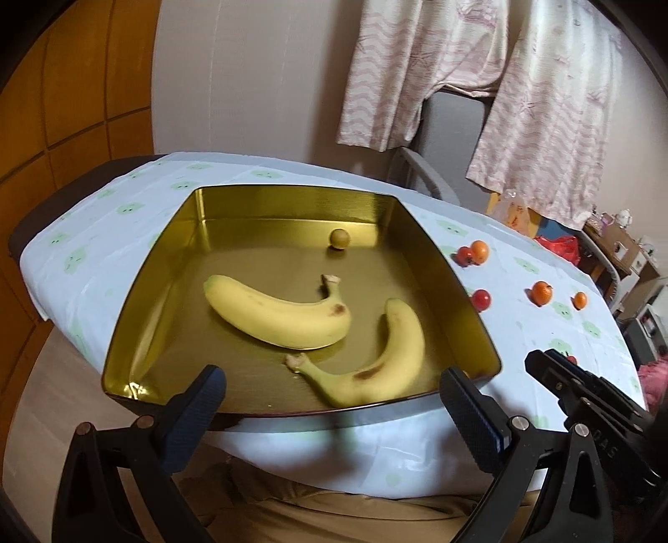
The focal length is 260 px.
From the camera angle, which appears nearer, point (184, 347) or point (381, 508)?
point (381, 508)

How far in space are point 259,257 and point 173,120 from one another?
1468 mm

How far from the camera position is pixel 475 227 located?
0.466 m

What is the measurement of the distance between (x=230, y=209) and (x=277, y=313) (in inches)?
8.18

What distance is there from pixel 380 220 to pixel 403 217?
5.2 centimetres

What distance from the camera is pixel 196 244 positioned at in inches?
11.05

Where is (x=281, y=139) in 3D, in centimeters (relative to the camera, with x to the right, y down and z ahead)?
(-26.1, -79.4, 115.5)

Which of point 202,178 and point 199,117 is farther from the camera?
point 199,117

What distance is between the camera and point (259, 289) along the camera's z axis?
0.806ft

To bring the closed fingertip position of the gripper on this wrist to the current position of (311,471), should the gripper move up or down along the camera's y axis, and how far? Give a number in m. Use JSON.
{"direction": "down", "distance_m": 0.093}

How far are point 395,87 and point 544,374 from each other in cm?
112.0

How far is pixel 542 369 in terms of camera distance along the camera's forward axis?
0.130 metres

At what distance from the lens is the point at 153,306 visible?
193 millimetres

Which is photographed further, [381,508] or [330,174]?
[330,174]

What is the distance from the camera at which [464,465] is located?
0.147 meters

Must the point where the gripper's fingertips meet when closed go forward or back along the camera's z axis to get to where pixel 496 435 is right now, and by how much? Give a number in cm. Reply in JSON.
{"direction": "back", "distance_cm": 7.2}

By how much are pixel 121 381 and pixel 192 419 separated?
119mm

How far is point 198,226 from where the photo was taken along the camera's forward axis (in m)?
0.304

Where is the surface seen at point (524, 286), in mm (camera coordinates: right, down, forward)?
(330, -8, 347)

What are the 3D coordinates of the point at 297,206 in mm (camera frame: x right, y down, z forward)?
(-47, -116, 334)

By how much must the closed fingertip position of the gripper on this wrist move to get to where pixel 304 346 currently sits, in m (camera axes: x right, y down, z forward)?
(-0.020, 0.008, 0.060)

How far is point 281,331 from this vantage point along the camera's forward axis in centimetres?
18.3

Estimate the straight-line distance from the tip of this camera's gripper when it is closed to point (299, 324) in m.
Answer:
0.062

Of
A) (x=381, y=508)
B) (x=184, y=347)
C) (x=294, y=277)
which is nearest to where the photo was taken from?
(x=381, y=508)

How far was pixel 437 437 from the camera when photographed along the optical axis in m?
0.165

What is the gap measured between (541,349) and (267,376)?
1.092 ft

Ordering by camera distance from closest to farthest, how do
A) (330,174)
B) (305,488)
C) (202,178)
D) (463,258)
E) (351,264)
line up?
1. (305,488)
2. (351,264)
3. (463,258)
4. (202,178)
5. (330,174)
